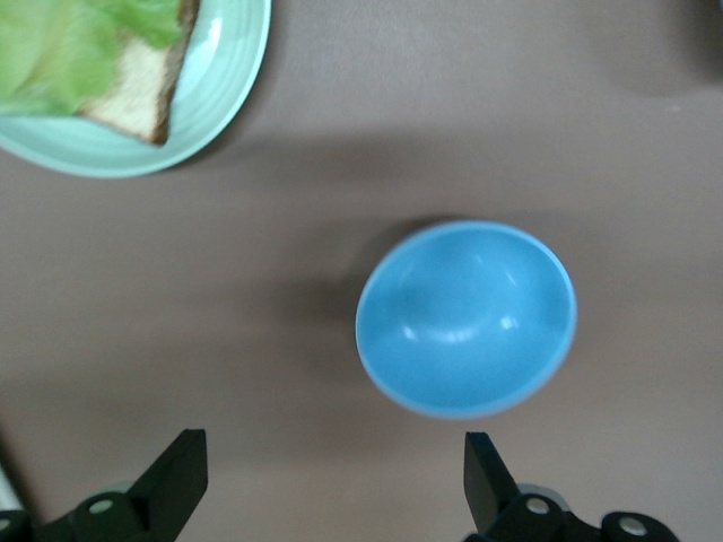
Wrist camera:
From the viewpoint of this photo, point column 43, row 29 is twenty-two centimetres away.
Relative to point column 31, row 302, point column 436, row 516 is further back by nine centimetres.
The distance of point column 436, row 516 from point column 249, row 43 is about forty-one centimetres.
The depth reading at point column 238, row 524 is forty centimetres.
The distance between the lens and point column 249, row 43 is twenty-four centimetres.
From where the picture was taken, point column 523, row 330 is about twenty-nine centimetres away.
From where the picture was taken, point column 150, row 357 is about thirty-three centimetres away.
